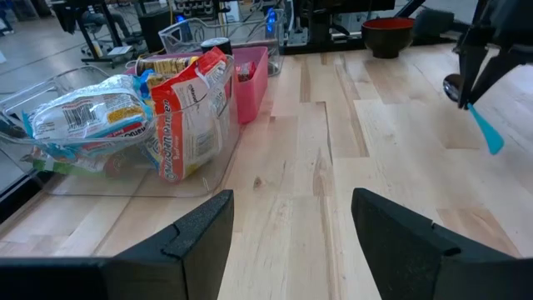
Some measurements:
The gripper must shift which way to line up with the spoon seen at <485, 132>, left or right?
Right.
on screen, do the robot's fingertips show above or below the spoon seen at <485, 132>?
Below.
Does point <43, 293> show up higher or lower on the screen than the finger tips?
Lower.
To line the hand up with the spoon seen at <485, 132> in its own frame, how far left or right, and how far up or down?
235 millimeters to the right, 26 millimeters down.
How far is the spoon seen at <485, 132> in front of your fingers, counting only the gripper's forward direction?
197 millimeters.
